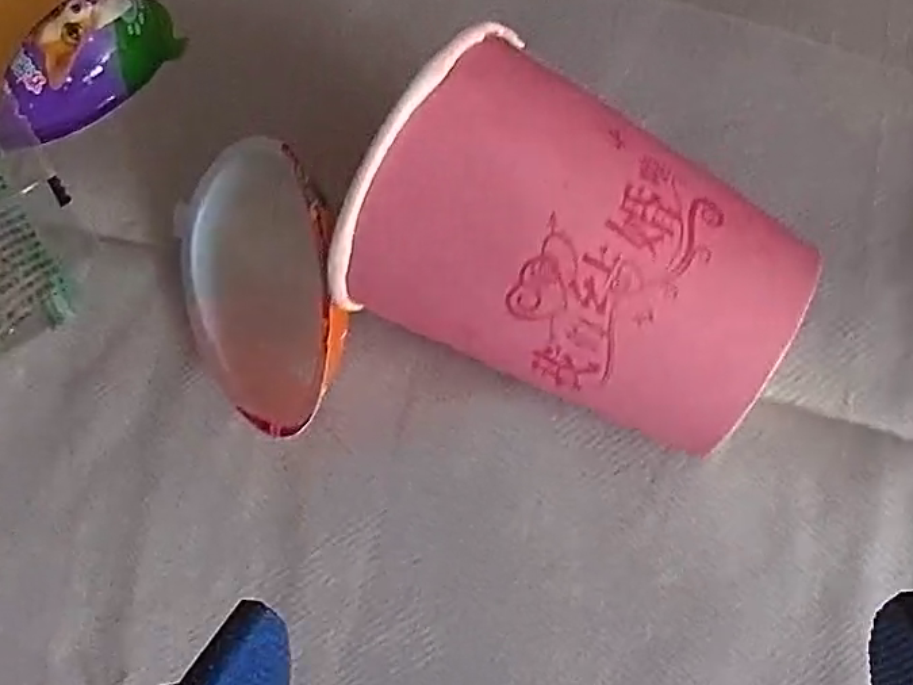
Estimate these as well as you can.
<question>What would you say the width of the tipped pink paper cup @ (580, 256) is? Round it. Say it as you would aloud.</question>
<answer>six centimetres</answer>
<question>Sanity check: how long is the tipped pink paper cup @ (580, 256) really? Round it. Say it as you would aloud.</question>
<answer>nine centimetres</answer>
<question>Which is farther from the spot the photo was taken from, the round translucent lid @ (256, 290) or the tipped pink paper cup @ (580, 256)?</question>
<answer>the round translucent lid</answer>
